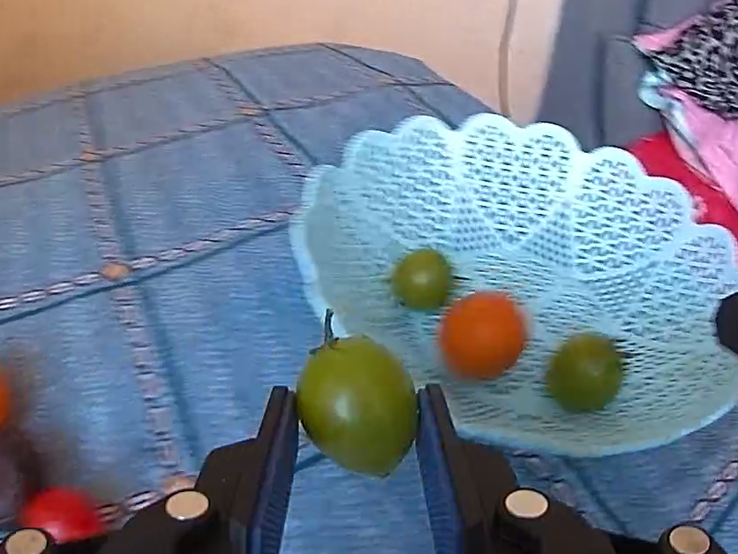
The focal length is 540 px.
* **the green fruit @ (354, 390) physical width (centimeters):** 2.9
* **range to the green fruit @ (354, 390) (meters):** 0.110
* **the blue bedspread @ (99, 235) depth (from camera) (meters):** 0.282
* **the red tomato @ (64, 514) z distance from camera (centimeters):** 14.9
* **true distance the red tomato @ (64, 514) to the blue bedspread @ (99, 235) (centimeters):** 17.3
